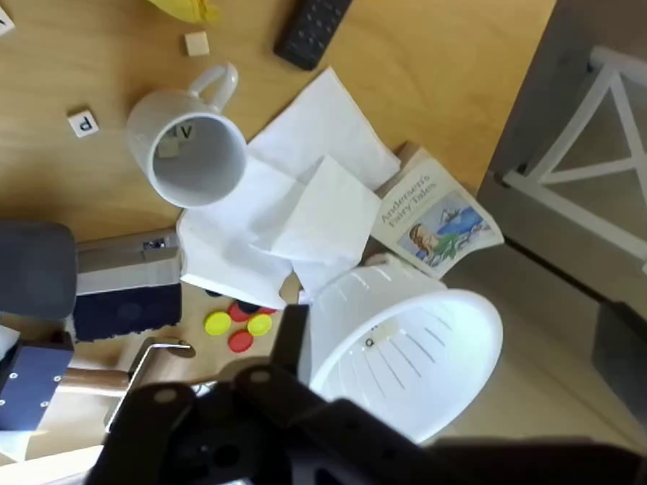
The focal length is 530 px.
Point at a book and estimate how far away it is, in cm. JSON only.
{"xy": [446, 229], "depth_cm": 73.0}
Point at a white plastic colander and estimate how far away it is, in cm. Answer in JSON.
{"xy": [425, 355], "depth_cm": 72.4}
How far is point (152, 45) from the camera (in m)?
0.46
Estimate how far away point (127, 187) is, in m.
0.50
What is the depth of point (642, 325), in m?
0.14
